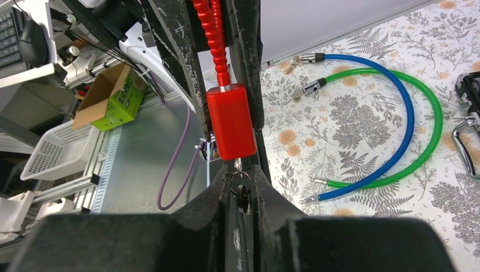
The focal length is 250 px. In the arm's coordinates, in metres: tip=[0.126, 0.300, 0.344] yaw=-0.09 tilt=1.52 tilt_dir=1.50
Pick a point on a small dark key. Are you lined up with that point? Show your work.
Small dark key: at (242, 193)
Going straight down, the gripper lands at: (241, 168)
Error right in the picture ≈ 0.009 m
Error up in the picture ≈ -0.026 m
Picture right, in the arm's axes = (cos(yaw), sin(yaw)) = (cos(-0.09), sin(-0.09)) = (0.996, -0.090)
Picture up, in the arm's axes = (-sin(yaw), cos(yaw)) = (0.090, 0.996)
Move = error right * picture right + error up * picture up = 0.009 * (0.996, -0.090) + (-0.026) * (0.090, 0.996) = (0.007, -0.027) m
Goal = tip + move = (0.126, 0.300) + (0.007, -0.027) = (0.133, 0.273) m
Length of the move = sqrt(0.007^2 + (-0.027)^2) = 0.028 m
Lined up (within 0.02 m)? 0.028 >= 0.02, so no
